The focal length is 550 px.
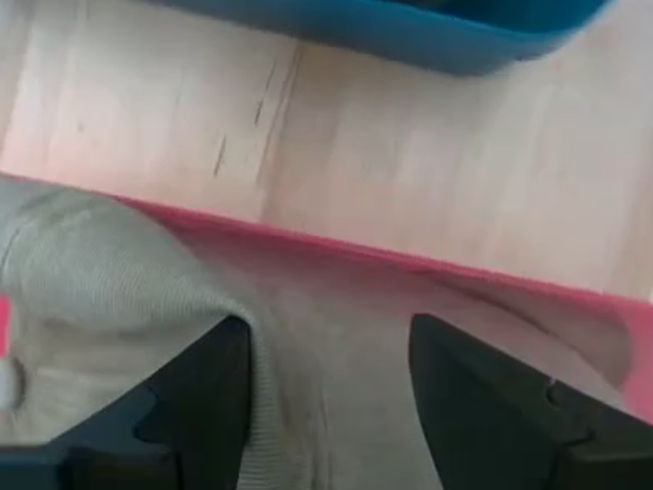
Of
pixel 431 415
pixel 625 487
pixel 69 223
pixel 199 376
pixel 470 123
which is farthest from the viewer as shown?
pixel 470 123

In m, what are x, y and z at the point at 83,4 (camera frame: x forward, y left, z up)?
(0.192, 0.089, 0.088)

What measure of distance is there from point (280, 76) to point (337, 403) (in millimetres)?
116

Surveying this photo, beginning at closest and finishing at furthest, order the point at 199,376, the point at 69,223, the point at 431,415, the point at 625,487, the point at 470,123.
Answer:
the point at 625,487 < the point at 199,376 < the point at 431,415 < the point at 69,223 < the point at 470,123

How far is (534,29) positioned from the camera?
14.9 centimetres

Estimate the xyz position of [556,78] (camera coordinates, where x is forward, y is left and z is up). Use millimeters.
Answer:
(190, -77, 56)

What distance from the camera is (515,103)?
189 mm

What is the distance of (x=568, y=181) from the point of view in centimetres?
19.0

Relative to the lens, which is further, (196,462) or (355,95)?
(355,95)

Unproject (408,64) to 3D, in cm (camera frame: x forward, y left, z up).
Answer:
(18.9, -2.7, 6.2)

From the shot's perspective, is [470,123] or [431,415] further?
[470,123]

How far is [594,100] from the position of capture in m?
0.19

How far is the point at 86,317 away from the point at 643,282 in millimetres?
178

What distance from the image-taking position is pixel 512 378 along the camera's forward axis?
7.8cm

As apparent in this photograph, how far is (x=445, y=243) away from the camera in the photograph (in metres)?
0.19

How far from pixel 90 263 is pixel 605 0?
0.425 ft

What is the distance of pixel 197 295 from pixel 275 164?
93 millimetres

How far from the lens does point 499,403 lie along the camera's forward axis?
7.2 cm

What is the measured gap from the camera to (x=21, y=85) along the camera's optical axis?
196 millimetres

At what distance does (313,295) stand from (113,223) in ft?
0.20

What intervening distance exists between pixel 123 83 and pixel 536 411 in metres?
0.18

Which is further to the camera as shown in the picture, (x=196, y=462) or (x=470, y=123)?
(x=470, y=123)

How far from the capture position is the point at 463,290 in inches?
6.38
